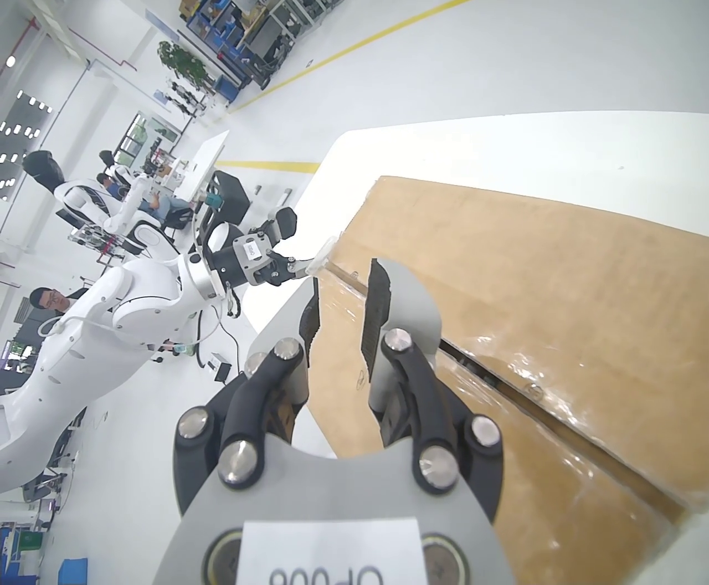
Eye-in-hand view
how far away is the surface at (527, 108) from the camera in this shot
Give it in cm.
approx. 108.5 cm
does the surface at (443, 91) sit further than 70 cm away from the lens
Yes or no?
yes
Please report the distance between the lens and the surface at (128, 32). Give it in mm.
approx. 4428 mm
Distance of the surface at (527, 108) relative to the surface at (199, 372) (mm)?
approx. 2634 mm
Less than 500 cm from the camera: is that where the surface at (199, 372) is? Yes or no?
yes
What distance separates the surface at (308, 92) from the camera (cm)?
approx. 282.2 cm
